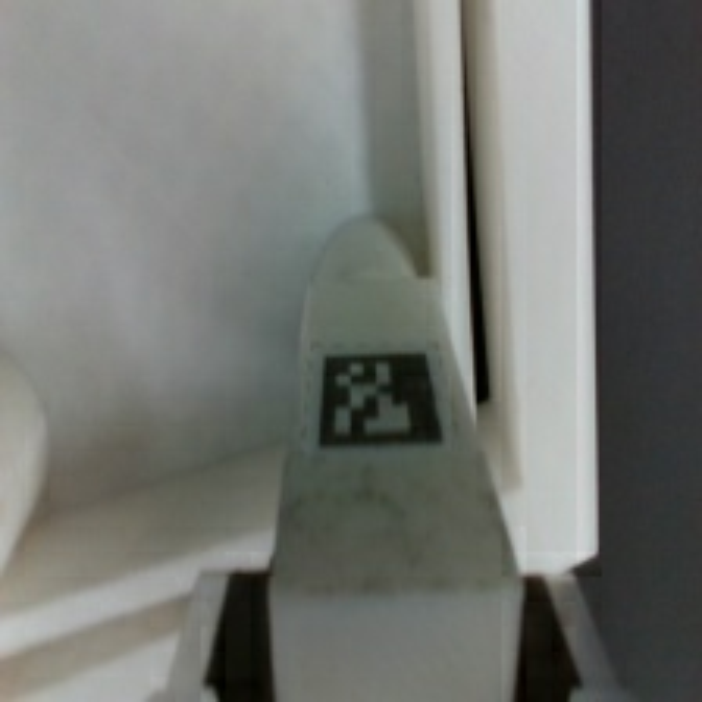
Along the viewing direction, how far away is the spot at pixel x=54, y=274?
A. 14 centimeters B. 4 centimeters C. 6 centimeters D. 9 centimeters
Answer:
A
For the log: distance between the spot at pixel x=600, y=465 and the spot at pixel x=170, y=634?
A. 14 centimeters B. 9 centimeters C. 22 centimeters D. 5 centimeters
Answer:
A
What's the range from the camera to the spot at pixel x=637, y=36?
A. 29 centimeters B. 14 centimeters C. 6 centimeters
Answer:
B
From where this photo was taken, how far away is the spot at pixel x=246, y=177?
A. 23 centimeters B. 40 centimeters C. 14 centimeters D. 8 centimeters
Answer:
C
